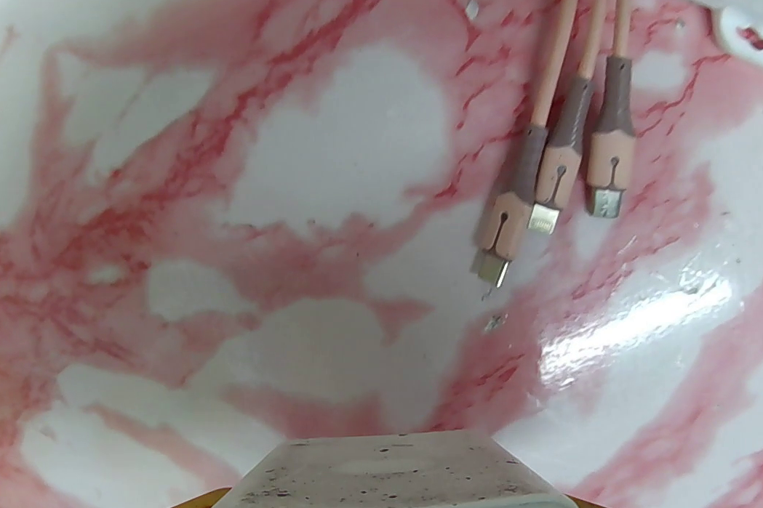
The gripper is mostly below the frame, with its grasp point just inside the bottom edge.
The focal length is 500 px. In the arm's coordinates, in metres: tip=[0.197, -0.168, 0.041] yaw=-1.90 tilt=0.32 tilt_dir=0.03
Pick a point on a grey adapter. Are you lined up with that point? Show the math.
Grey adapter: pixel (388, 485)
Going straight down, the gripper lands at: (363, 503)
Error right in the image ≈ 0.006 m
Error up in the image ≈ 0.019 m
Image right, in the arm's axes = (cos(yaw), sin(yaw)) = (cos(-1.90), sin(-1.90)) = (-0.323, -0.946)
Image up, in the arm's axes = (-sin(yaw), cos(yaw)) = (0.946, -0.323)
Move = error right × image right + error up × image up = 0.006 × (-0.323, -0.946) + 0.019 × (0.946, -0.323) = (0.016, -0.012) m
Target = tip + move = (0.197, -0.168) + (0.016, -0.012) = (0.213, -0.180) m
Length of the move = √(0.016² + (-0.012)²) = 0.02000 m
Lined up (within 0.02 m)? 0.02000 ≥ 0.02, so no
